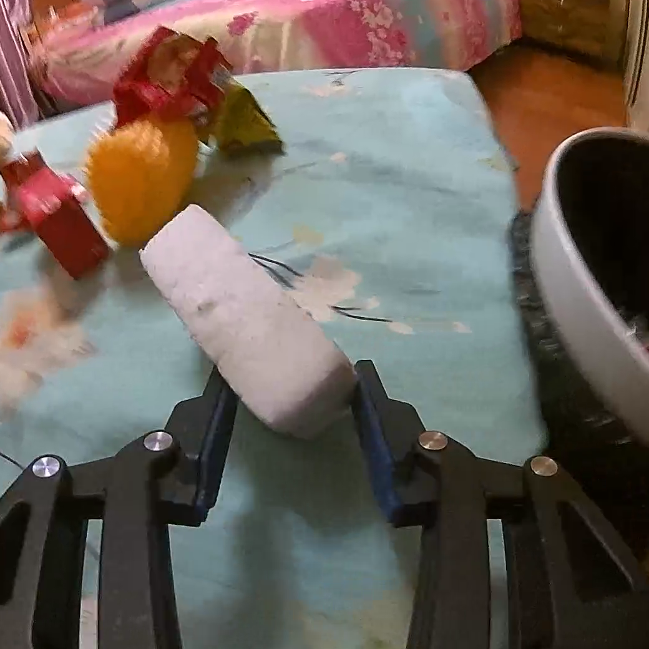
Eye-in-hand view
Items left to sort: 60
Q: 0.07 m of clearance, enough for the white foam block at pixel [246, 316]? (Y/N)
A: Y.
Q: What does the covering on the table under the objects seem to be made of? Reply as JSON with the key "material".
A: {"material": "fabric"}
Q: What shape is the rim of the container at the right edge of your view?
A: The container's rim is rounded.
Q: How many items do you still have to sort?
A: There are 60 items left to sort.
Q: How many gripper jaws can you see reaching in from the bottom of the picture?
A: There are two gripper jaws.
